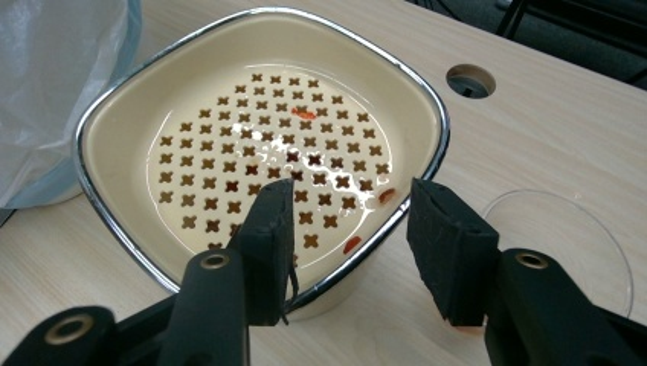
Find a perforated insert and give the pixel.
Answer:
[267, 163]

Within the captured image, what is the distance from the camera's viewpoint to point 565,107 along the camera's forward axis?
1.043 ft

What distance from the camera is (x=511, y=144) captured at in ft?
0.971

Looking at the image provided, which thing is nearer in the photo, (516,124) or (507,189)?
(507,189)

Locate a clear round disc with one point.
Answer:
(569, 247)

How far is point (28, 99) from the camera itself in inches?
7.28

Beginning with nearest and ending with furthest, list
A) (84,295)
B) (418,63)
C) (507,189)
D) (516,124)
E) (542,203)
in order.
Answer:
(542,203)
(84,295)
(507,189)
(516,124)
(418,63)

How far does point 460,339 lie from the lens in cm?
21.8

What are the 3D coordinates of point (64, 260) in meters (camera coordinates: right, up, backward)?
(-0.192, -0.057, -0.245)

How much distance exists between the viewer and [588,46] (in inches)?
52.07

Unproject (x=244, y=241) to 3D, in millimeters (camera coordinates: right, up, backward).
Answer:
(-17, -13, -74)

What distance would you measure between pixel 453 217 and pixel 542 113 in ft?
0.998

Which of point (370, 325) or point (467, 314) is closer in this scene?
point (467, 314)

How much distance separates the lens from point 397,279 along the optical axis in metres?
0.237

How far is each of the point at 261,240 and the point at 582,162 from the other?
12.69 inches

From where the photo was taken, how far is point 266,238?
7.3 centimetres

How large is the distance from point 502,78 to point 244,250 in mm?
354

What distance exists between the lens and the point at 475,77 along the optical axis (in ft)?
1.153
